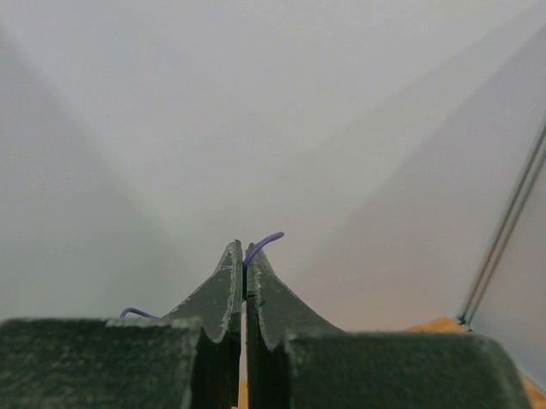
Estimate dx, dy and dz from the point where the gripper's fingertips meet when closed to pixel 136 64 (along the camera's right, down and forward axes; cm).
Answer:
(-16.6, -20.0, 31.6)

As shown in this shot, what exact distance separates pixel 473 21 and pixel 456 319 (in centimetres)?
84.5

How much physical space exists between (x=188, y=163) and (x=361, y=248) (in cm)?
44.3

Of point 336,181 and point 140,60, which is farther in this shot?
point 336,181

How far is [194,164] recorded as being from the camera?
1.840 ft

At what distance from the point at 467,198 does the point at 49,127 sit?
888mm

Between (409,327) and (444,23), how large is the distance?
30.43 inches

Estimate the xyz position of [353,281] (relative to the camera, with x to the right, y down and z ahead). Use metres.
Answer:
(0.182, 0.177, 0.855)

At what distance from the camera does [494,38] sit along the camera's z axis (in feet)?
2.415

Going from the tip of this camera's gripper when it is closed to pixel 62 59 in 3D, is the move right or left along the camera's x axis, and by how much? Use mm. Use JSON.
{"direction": "left", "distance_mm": 241}

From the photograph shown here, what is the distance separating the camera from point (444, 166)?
0.827 meters

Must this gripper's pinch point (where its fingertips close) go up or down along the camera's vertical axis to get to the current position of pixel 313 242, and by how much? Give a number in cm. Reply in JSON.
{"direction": "down", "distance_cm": 5.7}

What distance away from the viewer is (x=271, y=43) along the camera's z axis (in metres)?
0.539

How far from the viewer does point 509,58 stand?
77.7 cm

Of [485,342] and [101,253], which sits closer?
[485,342]

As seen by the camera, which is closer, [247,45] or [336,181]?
[247,45]

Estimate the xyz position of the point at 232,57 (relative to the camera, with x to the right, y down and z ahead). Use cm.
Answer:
(-5.8, -20.8, 52.0)

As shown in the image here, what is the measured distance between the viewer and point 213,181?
0.587 meters

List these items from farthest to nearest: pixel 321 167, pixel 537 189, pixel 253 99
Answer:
pixel 537 189 → pixel 321 167 → pixel 253 99

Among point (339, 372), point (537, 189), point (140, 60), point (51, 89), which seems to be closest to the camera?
point (339, 372)

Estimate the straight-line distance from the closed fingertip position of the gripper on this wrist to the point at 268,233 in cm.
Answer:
53.6

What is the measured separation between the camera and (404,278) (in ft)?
3.091

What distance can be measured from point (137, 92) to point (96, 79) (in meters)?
0.052

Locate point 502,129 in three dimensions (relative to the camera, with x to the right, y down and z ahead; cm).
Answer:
(51.6, -17.0, 86.2)

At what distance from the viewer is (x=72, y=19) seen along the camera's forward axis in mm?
413

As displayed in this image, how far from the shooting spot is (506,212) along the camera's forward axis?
3.294 feet

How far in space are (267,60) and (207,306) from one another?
520mm
